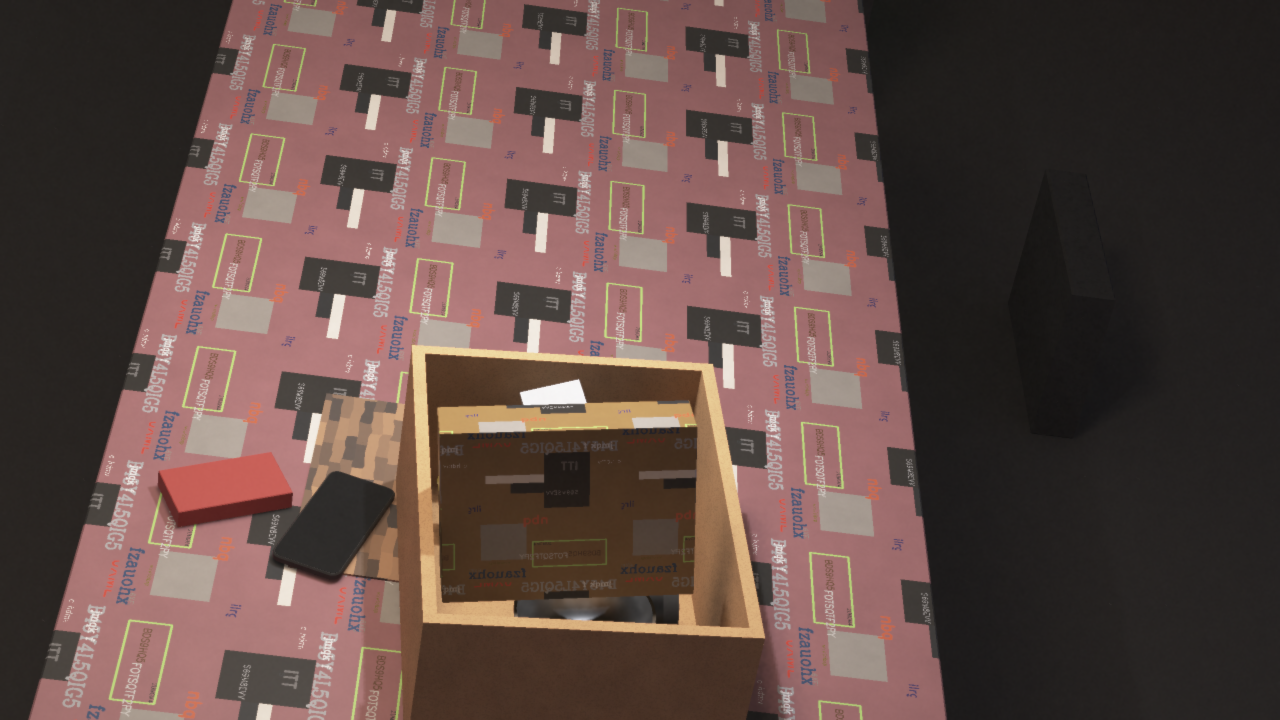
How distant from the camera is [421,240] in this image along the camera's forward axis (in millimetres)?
3040

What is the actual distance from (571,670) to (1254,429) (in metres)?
2.558

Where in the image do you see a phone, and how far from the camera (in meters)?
(333,525), 2.599 meters

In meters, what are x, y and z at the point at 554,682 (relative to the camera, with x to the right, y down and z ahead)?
(-0.075, 0.283, 2.323)

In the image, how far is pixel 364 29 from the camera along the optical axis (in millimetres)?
3408

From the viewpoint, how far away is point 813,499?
2.761 metres

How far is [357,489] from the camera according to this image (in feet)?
8.689

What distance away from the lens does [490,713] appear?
2338 mm

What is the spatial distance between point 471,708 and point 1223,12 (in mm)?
3986

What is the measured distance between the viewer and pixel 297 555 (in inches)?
100.61

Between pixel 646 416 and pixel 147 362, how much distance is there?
26.06 inches

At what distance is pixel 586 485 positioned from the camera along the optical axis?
93.31 inches

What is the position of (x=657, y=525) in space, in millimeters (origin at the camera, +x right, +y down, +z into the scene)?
(16, 150, 2392)

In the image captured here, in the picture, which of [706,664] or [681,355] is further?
[681,355]

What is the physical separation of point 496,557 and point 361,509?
28.1cm

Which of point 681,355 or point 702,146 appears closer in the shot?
point 681,355

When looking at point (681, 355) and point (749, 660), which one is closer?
point (749, 660)

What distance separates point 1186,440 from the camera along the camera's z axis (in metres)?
4.549
